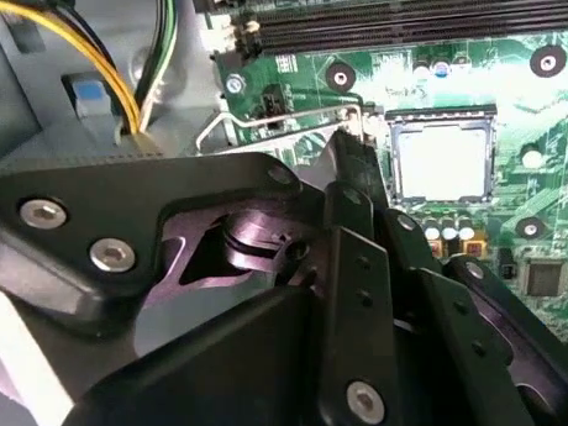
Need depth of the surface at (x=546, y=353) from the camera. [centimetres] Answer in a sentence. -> Looking through the camera, the surface at (x=546, y=353) is about 9.7 centimetres away.
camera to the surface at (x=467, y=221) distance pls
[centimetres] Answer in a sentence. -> Relative to the camera, the surface at (x=467, y=221) sits at a depth of 21.1 centimetres.
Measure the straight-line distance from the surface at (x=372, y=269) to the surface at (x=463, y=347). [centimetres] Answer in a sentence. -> The surface at (x=463, y=347) lies at a distance from the surface at (x=372, y=269) of about 2.1 centimetres.
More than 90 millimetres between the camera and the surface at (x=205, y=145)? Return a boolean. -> true
